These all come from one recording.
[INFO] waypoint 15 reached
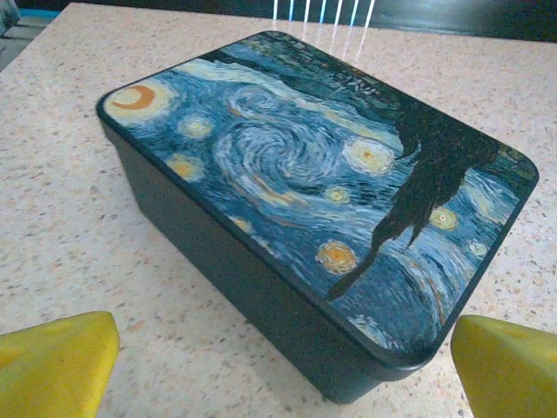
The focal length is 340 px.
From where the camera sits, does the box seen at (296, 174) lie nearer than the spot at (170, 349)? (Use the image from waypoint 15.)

Yes.

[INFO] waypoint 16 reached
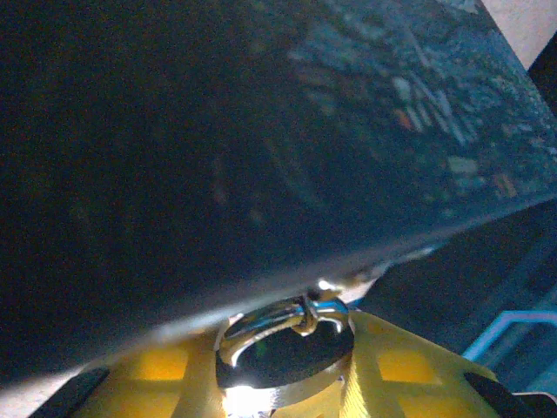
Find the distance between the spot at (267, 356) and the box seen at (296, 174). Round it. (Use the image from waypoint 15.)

9 cm.

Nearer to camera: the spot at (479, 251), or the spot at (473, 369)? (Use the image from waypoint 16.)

The spot at (473, 369).

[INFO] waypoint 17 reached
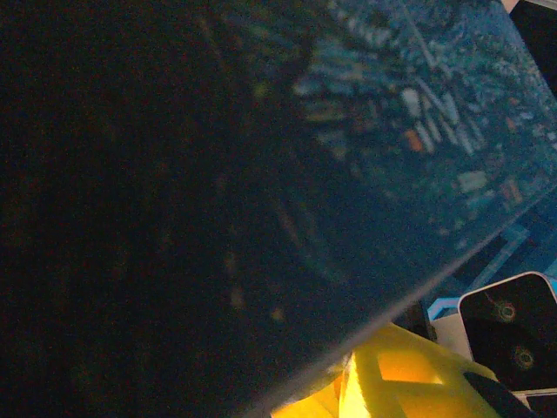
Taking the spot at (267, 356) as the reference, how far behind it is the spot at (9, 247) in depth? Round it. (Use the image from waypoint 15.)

3 cm.

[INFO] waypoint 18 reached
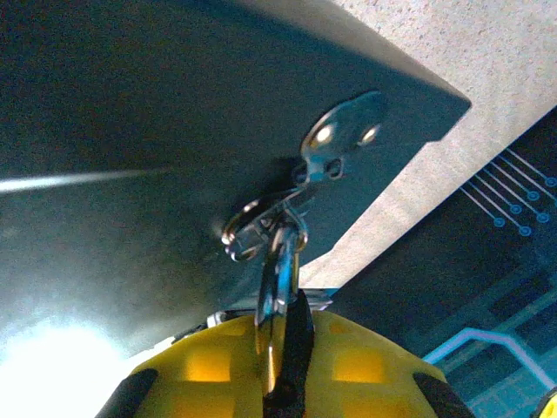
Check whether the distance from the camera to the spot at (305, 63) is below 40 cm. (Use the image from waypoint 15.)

Yes.

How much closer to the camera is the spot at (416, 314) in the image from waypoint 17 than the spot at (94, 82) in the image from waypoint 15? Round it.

12 cm.

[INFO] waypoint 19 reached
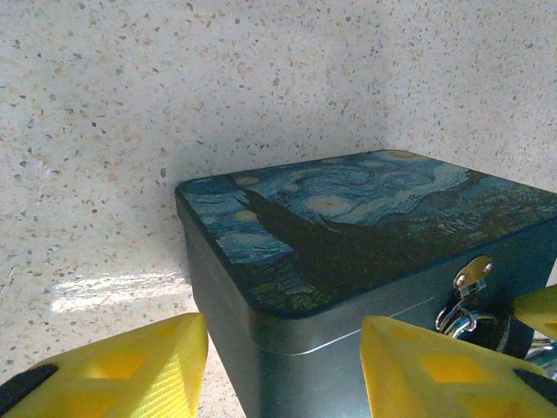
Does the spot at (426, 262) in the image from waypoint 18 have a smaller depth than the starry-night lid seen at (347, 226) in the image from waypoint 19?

No.

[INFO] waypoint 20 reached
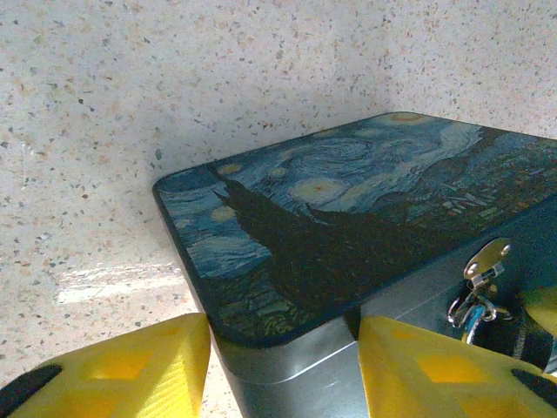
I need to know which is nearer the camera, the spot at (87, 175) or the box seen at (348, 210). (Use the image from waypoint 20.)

The box seen at (348, 210).

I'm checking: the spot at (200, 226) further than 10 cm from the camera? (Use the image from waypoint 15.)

Yes.

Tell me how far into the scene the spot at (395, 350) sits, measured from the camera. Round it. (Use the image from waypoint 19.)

7 cm.

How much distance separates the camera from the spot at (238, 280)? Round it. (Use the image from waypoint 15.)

14 cm.

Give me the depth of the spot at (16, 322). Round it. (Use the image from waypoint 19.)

18 cm.

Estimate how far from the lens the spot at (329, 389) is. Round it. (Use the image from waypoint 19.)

12 cm.

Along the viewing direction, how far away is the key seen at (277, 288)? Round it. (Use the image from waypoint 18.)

5 cm.

